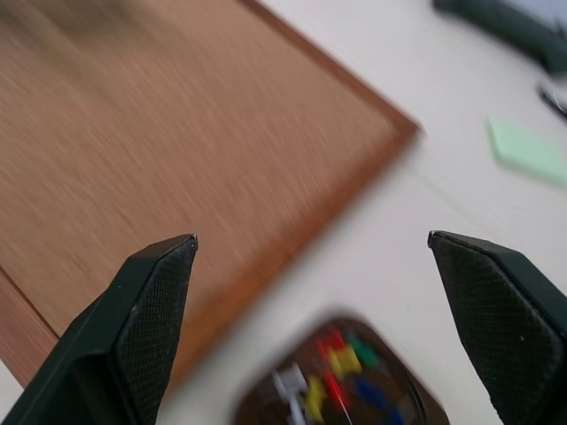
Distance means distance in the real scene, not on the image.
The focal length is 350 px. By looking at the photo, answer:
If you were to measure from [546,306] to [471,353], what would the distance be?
2.7cm

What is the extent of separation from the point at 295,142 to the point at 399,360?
14.8 centimetres

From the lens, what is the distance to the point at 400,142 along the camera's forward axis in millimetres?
269

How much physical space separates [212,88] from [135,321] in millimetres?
213

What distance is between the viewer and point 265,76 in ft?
0.88

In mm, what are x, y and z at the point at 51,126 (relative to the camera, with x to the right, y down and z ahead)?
(-128, -50, 193)

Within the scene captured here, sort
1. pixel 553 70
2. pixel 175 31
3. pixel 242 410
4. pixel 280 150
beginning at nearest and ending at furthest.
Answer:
pixel 242 410 < pixel 280 150 < pixel 175 31 < pixel 553 70

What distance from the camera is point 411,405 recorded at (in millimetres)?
169

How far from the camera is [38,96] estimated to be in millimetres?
201

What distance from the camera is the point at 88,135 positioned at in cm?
19.6

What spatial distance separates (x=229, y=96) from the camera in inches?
9.62

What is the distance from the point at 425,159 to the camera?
11.18 inches

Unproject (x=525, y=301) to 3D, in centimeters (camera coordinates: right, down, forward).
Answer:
(4.6, 1.6, 6.4)

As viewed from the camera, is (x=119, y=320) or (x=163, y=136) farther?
(x=163, y=136)

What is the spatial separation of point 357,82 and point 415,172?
0.302 feet

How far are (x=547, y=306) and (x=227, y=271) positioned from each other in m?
0.14

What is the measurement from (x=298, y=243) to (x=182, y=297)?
110 mm

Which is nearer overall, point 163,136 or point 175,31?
point 163,136

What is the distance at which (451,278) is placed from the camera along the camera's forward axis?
3.65 inches

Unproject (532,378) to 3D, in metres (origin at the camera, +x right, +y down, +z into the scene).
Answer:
(0.045, 0.029, 0.061)

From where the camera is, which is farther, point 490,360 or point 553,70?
point 553,70

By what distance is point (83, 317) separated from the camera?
63 millimetres

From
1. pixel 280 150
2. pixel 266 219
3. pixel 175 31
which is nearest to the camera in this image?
pixel 266 219
